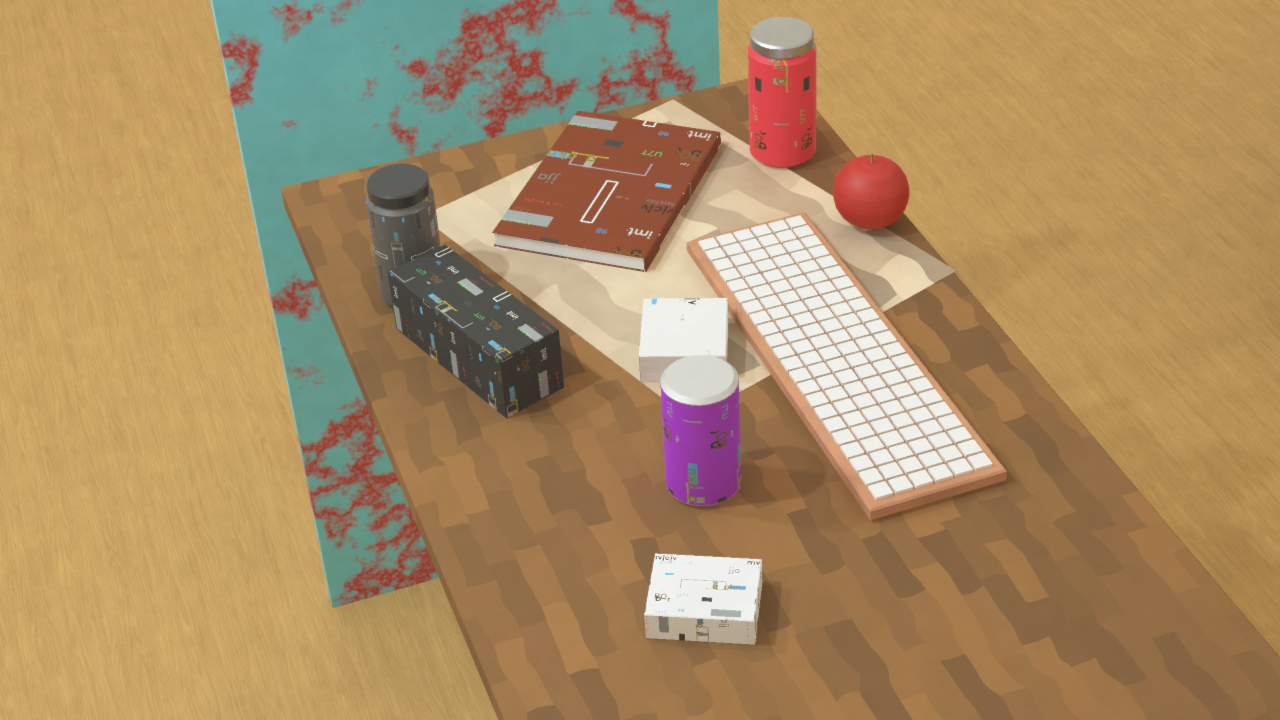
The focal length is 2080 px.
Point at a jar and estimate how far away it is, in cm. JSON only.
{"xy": [782, 92], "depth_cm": 214.4}
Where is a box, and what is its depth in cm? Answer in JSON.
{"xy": [704, 599], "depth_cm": 167.2}
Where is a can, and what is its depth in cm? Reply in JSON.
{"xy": [701, 430], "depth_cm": 174.1}
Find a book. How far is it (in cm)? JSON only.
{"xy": [608, 191], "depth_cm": 215.8}
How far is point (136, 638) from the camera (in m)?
2.897
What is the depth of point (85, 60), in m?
4.180
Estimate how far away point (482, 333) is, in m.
1.894
